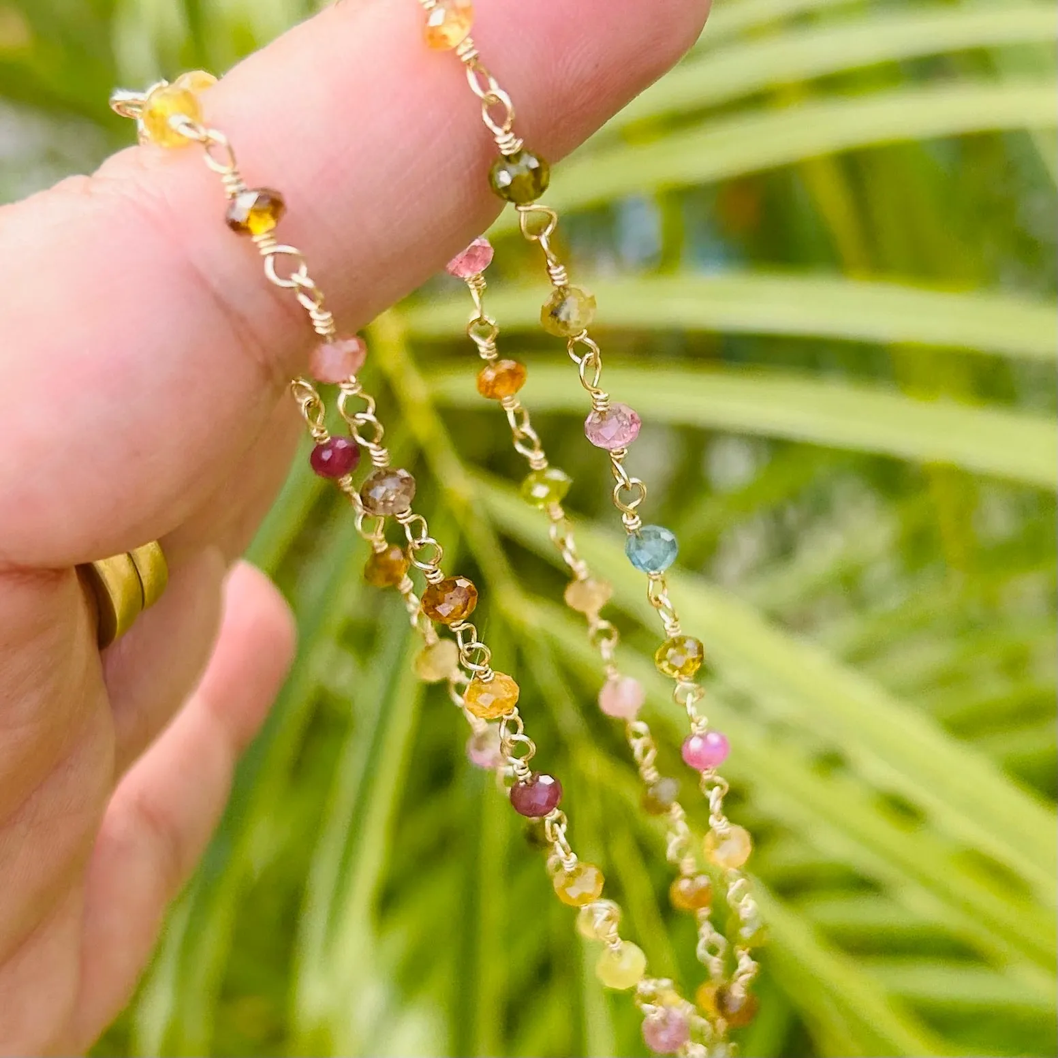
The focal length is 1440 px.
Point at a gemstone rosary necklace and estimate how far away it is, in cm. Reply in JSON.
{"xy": [459, 593], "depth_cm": 10.0}
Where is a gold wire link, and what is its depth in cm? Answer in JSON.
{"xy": [492, 103], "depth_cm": 9.0}
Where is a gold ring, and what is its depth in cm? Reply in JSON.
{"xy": [125, 588], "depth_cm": 10.4}
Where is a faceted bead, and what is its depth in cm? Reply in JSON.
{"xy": [520, 177], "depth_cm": 9.0}
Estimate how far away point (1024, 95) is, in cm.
13.0
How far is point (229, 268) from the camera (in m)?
0.09
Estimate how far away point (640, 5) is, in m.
0.09
